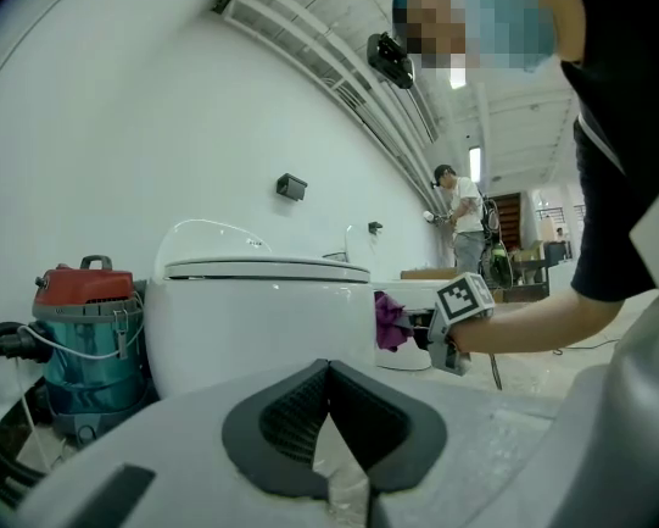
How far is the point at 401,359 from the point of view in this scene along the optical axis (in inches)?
32.29

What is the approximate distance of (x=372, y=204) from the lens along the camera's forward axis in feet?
6.858

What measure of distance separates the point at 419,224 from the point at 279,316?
4.111m

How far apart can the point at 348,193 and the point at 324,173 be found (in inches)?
13.72

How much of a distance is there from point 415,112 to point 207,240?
288.6 centimetres

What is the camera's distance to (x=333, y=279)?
21.0cm

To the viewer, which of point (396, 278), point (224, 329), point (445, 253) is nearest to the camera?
point (224, 329)

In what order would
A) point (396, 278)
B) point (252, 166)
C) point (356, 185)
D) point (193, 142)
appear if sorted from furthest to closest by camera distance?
point (396, 278)
point (356, 185)
point (252, 166)
point (193, 142)

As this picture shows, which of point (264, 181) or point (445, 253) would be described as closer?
point (264, 181)

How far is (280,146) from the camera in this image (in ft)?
3.828

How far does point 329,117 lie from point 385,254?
167.0cm

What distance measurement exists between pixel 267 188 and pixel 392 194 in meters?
2.181

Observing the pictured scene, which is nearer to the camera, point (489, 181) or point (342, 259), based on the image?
point (342, 259)

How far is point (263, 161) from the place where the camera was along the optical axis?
1.058 metres

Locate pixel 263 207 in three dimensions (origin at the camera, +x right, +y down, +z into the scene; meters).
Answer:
(-0.391, -0.336, 1.042)

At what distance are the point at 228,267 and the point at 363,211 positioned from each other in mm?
1890

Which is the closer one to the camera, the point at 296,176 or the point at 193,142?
the point at 193,142

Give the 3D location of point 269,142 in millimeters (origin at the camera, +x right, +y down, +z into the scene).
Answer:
(-403, -833, 1099)

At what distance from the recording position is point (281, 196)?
114.7cm

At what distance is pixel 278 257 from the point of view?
183 millimetres

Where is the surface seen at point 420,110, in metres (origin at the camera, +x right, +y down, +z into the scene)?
(1.222, -2.085, 1.931)

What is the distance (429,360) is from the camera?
787 mm

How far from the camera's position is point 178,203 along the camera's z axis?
693 mm
